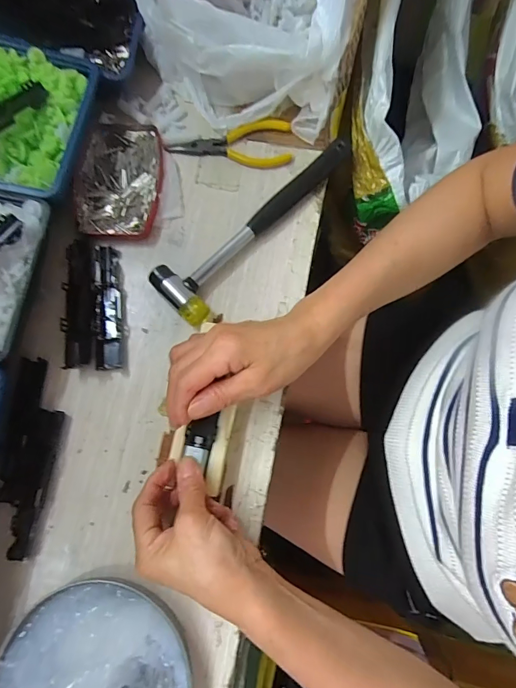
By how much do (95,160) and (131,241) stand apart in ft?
0.319

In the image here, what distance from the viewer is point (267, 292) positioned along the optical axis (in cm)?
37.4

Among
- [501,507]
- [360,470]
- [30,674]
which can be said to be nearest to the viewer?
[501,507]

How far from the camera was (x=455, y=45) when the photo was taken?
19.10 inches

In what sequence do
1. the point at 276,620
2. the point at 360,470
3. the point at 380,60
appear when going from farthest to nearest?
the point at 360,470 → the point at 380,60 → the point at 276,620

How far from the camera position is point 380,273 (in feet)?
1.008

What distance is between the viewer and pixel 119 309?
372 mm

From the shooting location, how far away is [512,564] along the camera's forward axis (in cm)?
20.1

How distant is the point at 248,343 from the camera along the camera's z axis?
27.0cm

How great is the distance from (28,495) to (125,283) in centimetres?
20.2

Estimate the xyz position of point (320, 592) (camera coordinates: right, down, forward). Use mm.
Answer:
(73, 289, 465)

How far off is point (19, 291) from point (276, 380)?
0.745 ft

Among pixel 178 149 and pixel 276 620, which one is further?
pixel 178 149

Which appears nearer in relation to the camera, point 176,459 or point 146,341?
point 176,459

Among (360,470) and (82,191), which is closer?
(82,191)

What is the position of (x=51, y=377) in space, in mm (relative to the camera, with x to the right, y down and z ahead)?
(-184, 30, 356)

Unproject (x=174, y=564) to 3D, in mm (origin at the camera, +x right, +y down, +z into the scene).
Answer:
(-54, 143, 258)

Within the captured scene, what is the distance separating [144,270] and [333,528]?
33.6 centimetres

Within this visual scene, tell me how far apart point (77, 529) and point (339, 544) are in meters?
0.264

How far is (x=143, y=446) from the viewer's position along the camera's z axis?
34.7 centimetres

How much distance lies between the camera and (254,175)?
0.403 meters

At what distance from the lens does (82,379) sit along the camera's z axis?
1.173 ft

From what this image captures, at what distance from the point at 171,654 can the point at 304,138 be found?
1.511 ft
